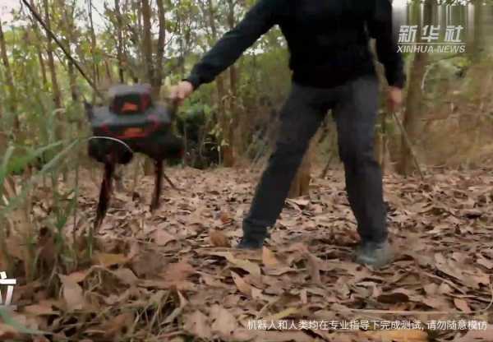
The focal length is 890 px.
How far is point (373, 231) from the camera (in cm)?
431.0
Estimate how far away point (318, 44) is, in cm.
420.1
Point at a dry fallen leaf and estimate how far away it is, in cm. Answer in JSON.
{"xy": [72, 294], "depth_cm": 340.3}
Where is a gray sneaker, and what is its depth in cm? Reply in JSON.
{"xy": [375, 254], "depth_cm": 425.9}
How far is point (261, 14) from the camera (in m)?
4.240
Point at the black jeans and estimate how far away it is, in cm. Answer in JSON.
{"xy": [350, 149], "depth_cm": 425.3}
